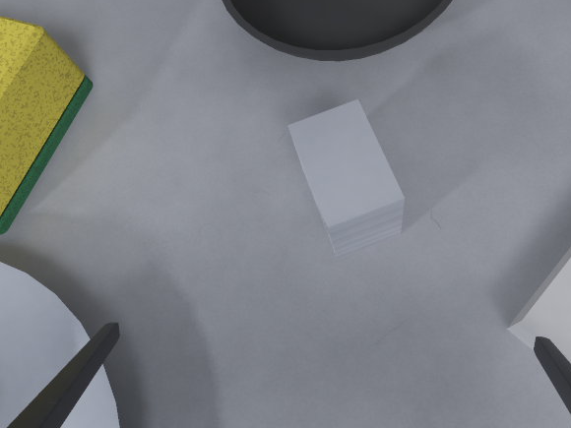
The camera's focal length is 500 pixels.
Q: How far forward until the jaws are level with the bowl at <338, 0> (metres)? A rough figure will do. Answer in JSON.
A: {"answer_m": 0.12}
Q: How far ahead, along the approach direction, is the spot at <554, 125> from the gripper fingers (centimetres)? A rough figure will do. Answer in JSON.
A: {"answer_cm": 7}
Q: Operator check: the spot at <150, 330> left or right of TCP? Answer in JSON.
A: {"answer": "left"}
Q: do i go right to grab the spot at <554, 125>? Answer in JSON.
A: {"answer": true}
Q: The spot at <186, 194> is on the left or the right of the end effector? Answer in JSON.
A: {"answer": "left"}
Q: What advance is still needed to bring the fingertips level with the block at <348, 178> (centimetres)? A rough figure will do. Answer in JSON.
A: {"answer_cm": 3}
